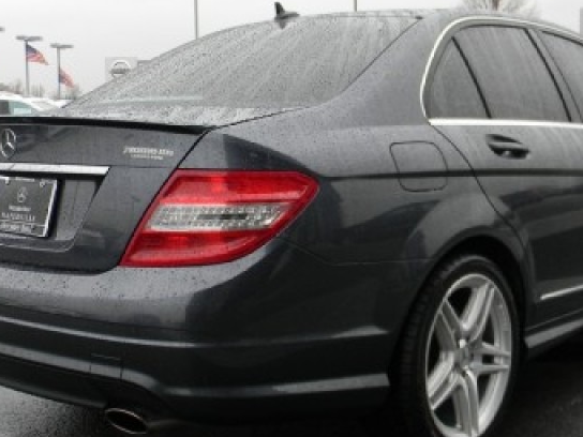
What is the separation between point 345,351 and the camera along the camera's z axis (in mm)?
2611

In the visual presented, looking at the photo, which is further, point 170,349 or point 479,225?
point 479,225

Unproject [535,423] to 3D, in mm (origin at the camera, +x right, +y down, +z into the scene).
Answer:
(919, 773, 3418)

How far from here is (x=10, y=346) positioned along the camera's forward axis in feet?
8.74

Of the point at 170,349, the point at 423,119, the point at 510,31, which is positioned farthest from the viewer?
the point at 510,31

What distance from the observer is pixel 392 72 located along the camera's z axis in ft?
9.78

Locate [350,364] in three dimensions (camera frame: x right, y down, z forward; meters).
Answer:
(0.17, 0.42, 2.63)

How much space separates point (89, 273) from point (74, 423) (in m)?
1.15

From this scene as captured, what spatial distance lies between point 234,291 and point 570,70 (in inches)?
88.0

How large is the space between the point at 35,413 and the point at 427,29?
2122 mm

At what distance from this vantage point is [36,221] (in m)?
2.74

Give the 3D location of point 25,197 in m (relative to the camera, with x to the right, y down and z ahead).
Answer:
(-0.82, -0.07, 2.79)

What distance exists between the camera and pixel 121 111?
296 centimetres

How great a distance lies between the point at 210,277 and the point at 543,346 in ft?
5.18

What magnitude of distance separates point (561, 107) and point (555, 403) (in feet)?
3.98

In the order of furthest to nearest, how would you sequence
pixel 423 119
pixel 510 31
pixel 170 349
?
pixel 510 31 > pixel 423 119 > pixel 170 349

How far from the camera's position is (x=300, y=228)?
2.48 metres

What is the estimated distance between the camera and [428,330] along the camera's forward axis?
282 cm

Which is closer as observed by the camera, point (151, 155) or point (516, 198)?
point (151, 155)

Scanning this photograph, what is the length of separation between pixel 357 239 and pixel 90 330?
0.79m

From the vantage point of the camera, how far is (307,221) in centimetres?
249

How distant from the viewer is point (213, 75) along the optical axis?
334cm
